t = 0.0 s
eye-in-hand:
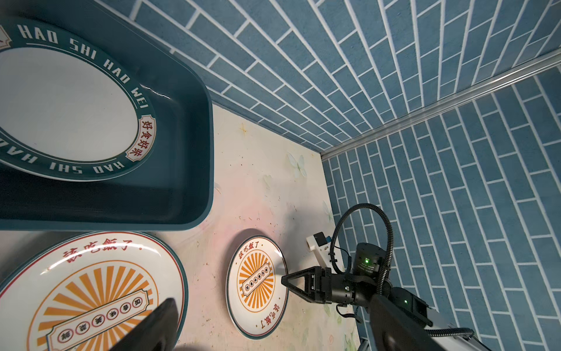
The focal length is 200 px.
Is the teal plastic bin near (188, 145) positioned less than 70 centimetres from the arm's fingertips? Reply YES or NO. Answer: YES
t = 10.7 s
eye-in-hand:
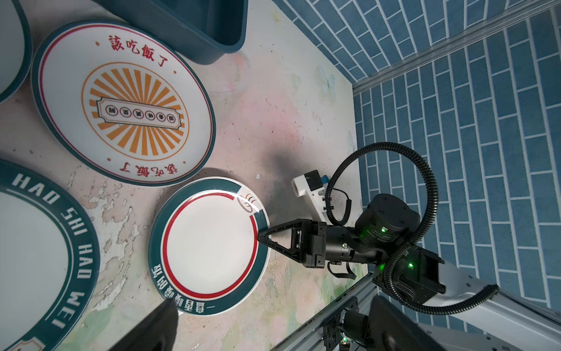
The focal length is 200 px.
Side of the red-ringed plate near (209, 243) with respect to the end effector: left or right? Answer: left
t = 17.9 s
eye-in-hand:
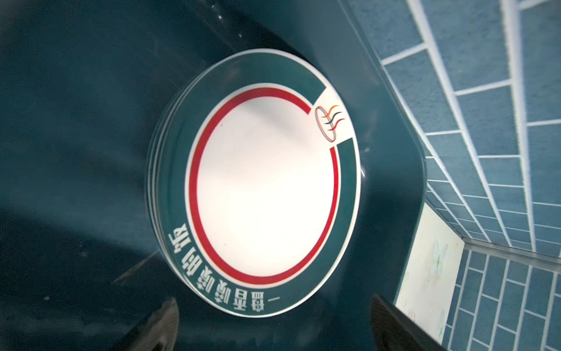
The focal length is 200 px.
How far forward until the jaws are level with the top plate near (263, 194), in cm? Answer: 7.7
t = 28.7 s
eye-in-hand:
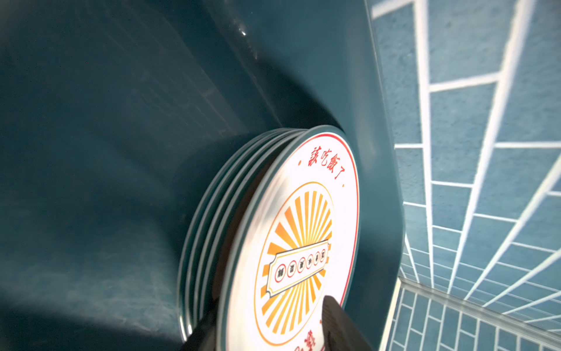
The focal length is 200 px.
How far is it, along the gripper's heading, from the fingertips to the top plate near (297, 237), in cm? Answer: 5.1
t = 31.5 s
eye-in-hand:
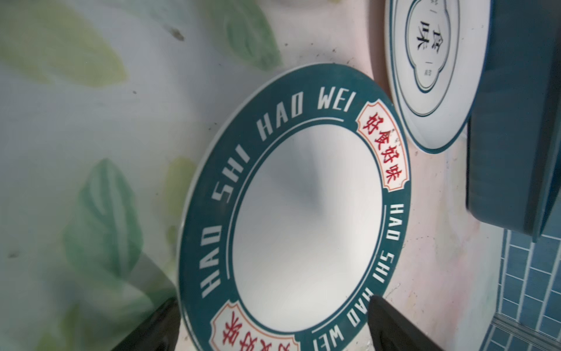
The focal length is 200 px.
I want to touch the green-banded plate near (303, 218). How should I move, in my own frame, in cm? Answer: 2.1 to the right, 1.5 up, 4.6 forward
